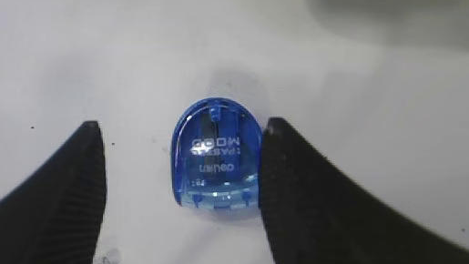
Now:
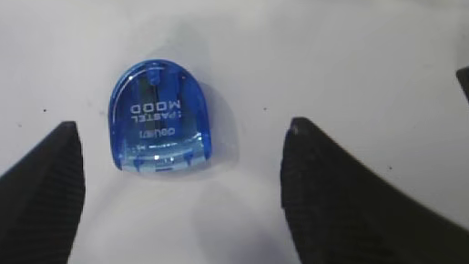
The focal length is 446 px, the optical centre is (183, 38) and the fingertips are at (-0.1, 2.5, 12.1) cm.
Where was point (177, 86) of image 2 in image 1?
[237, 125]
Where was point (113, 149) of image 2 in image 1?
[174, 183]
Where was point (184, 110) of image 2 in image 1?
[243, 148]
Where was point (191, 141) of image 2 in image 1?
[249, 181]
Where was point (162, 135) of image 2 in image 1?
[221, 170]
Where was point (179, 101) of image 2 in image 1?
[238, 138]
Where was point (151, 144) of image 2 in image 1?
[210, 179]
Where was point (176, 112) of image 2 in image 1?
[235, 149]
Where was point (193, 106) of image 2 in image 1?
[252, 146]
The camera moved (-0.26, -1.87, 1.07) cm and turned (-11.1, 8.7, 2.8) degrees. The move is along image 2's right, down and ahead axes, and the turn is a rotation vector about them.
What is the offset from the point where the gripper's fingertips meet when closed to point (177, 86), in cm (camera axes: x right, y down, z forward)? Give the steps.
Match in image 1: (237, 125)
Lens distortion: small
With the camera's turn undone = (237, 125) rotated by (11.1, -8.7, -2.8) degrees = (170, 36)
Parallax in y = 36 - 86 = -50 px
Pixels from centre = 36 - 38 = -2 px
Depth = (focal length · move down - pixels from centre · move ahead) / parallax = (446 · (-1.87) - (-2) · 1.07) / (-50) = (-834.02 - (-2.14)) / (-50) = -831.88 / (-50) = 16.6 cm
Right of the camera = (x - centre x) · depth / focal length = (177 - 183) · 16.6 / 446 = -0.2 cm
Down from the camera = (y - centre y) · depth / focal length = (86 - 38) · 16.6 / 446 = 1.8 cm
From the fingertips = (right, down, depth) - fingertips = (-0.2, 1.8, 16.6) - (-0.1, 2.5, 12.1) = (-0.1, -0.7, 4.5) cm
Would closing now pinch that exact spot? no
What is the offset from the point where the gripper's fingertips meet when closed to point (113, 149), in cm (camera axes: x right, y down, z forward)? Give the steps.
Match in image 1: (174, 183)
Lens distortion: small
With the camera's turn undone = (174, 183) rotated by (11.1, -8.7, -2.8) degrees = (112, 95)
Parallax in y = 95 - 149 = -54 px
Pixels from centre = 95 - 38 = 57 px
Depth = (focal length · move down - pixels from centre · move ahead) / parallax = (446 · (-1.87) - 57 · 1.07) / (-54) = (-834.02 - 60.99) / (-54) = -895.01 / (-54) = 16.6 cm
Right of the camera = (x - centre x) · depth / focal length = (113 - 183) · 16.6 / 446 = -2.6 cm
Down from the camera = (y - centre y) · depth / focal length = (149 - 38) · 16.6 / 446 = 4.1 cm
From the fingertips = (right, down, depth) - fingertips = (-2.6, 4.1, 16.6) - (-0.1, 2.5, 12.1) = (-2.5, 1.6, 4.5) cm
Would closing now pinch that exact spot? no
